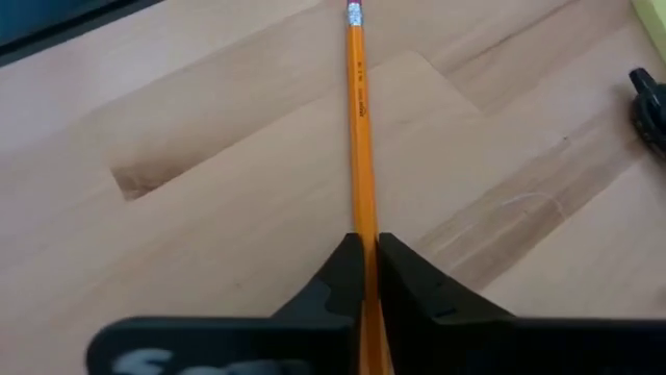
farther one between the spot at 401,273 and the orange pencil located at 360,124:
the orange pencil located at 360,124
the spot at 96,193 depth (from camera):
4.5 inches
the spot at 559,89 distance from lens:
5.3 inches
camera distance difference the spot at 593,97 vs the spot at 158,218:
0.8 inches
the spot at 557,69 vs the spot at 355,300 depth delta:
2.9 inches
